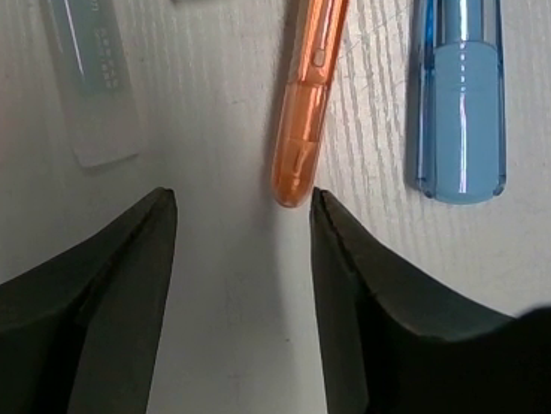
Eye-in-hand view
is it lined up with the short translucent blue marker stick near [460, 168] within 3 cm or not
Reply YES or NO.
NO
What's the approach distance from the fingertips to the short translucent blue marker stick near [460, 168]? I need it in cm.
2.3
